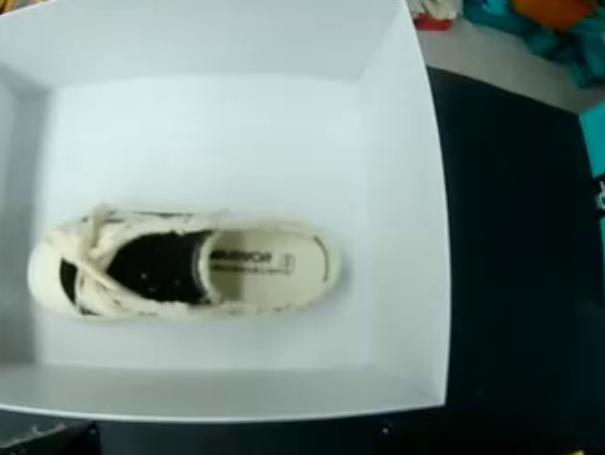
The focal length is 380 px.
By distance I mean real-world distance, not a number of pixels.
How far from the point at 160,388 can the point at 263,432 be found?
0.126 m

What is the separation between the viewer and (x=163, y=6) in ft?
0.841

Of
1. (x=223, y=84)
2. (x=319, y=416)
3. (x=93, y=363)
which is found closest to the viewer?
(x=319, y=416)

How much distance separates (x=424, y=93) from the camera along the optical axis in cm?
24.9

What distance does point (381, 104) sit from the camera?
13.04 inches

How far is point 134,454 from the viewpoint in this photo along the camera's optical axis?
28.9 cm

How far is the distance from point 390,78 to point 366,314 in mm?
214

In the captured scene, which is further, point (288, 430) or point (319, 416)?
point (288, 430)

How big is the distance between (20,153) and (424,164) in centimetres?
37.9

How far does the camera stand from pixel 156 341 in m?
0.314

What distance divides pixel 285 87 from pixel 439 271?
0.246m

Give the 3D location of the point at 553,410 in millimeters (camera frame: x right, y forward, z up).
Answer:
(344, 383, -213)

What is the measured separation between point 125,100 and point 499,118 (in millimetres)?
432

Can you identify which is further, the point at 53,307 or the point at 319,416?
the point at 53,307

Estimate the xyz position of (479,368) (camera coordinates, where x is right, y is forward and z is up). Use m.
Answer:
(0.200, 0.369, -0.143)

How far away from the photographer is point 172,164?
0.345 m

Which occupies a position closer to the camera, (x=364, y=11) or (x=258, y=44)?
(x=364, y=11)

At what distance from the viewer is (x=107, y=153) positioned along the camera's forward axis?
0.335m

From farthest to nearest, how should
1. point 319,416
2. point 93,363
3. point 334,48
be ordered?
1. point 334,48
2. point 93,363
3. point 319,416

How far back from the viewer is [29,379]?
229 millimetres

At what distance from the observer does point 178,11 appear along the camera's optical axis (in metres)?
0.266

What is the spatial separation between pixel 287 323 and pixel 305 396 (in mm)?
104

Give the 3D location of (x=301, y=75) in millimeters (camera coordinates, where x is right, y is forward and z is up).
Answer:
(4, 383, 161)
